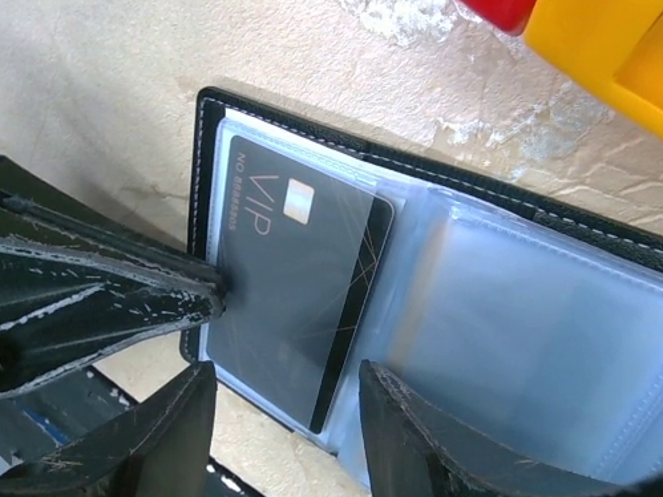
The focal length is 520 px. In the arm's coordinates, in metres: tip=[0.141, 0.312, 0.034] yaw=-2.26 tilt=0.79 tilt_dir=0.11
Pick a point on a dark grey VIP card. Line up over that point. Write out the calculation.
Dark grey VIP card: pixel (303, 235)
Going straight down, the gripper lands at: (320, 351)
Error right in the image ≈ -0.005 m
Error up in the image ≈ 0.036 m
Image right, in the arm's axes = (cos(yaw), sin(yaw)) = (cos(-2.26), sin(-2.26)) = (-0.636, -0.772)
Image up, in the arm's axes = (-sin(yaw), cos(yaw)) = (0.772, -0.636)
Move = error right × image right + error up × image up = -0.005 × (-0.636, -0.772) + 0.036 × (0.772, -0.636) = (0.031, -0.019) m
Target = tip + move = (0.141, 0.312) + (0.031, -0.019) = (0.172, 0.293) m
Length of the move = √(0.031² + (-0.019)²) = 0.036 m
Lined up to begin with (within 0.02 m)? 0.036 ≥ 0.02, so no
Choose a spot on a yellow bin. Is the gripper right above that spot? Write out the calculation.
Yellow bin: pixel (629, 40)
Going straight down, the gripper lands at: (320, 351)
Error right in the image ≈ 0.071 m
Error up in the image ≈ 0.079 m
Image right, in the arm's axes = (cos(yaw), sin(yaw)) = (cos(-2.26), sin(-2.26)) = (-0.636, -0.772)
Image up, in the arm's axes = (-sin(yaw), cos(yaw)) = (0.772, -0.636)
Move = error right × image right + error up × image up = 0.071 × (-0.636, -0.772) + 0.079 × (0.772, -0.636) = (0.016, -0.105) m
Target = tip + move = (0.141, 0.312) + (0.016, -0.105) = (0.157, 0.207) m
Length of the move = √(0.016² + (-0.105)²) = 0.106 m
Lined up (within 0.02 m)? 0.106 ≥ 0.02, so no
